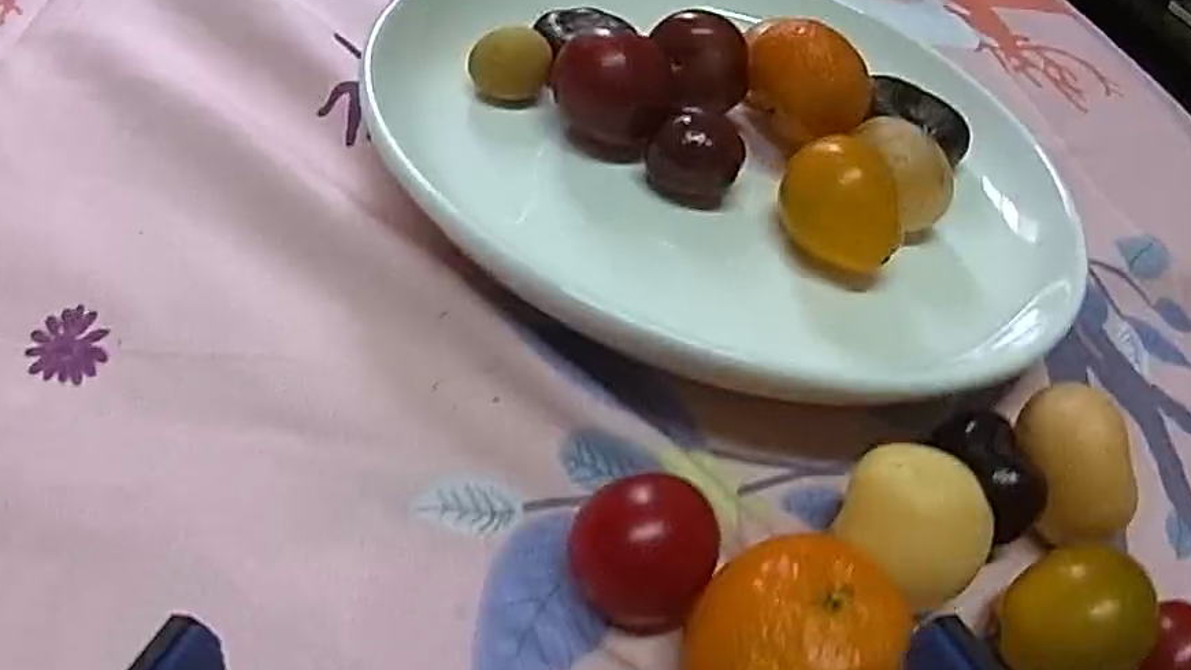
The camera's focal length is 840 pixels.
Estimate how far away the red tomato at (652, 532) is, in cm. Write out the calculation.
Real span ≈ 3.2 cm
Edges: (602, 614), (684, 481)
Apparent span = √((684 - 602)² + (614 - 481)²) = 156 px
Depth = focal length · real span / apparent span = 840 · 3.2 / 156 = 17.2 cm
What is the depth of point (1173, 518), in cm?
21.7
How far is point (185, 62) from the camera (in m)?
0.29
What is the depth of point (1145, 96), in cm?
41.6
